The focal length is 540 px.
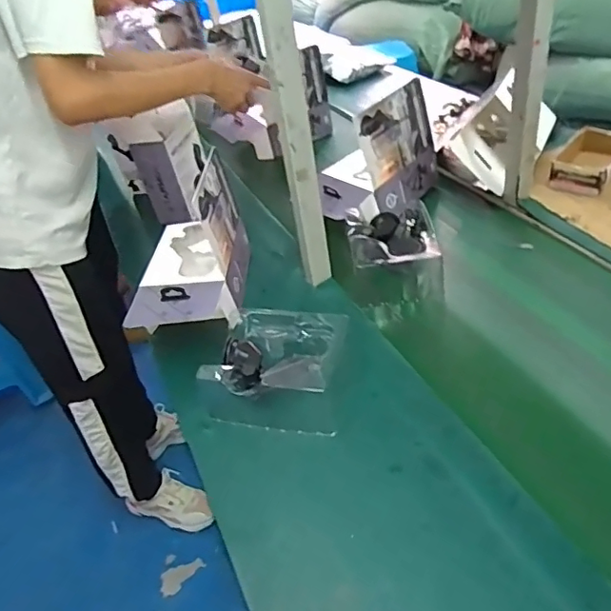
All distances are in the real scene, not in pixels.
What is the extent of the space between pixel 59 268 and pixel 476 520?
0.84 metres

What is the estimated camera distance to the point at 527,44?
0.91 m

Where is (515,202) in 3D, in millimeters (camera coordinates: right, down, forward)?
(427, -210, 1103)

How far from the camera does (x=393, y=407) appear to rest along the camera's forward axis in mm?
740

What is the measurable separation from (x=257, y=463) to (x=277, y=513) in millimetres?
78

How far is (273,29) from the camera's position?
722 mm

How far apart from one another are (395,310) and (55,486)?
1.40m

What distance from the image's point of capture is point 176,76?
1.00 meters

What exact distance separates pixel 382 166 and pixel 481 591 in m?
0.77

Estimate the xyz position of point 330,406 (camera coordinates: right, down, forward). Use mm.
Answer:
(36, 144, 770)

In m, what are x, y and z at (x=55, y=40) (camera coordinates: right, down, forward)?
(-0.393, -0.417, 0.853)

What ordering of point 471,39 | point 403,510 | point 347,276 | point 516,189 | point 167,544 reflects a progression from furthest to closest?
point 471,39
point 167,544
point 516,189
point 347,276
point 403,510

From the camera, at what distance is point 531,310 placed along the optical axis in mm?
882

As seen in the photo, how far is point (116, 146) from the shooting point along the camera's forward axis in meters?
1.38

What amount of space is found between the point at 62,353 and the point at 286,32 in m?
0.80

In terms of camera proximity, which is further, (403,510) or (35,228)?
(35,228)

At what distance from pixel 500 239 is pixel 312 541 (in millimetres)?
664

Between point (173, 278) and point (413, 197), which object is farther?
point (413, 197)

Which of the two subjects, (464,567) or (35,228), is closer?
(464,567)

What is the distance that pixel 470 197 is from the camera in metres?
1.18

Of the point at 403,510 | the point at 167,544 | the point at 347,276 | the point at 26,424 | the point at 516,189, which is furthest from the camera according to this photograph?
the point at 26,424

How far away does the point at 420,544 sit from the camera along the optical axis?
23.93 inches

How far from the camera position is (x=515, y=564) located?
57.6 centimetres
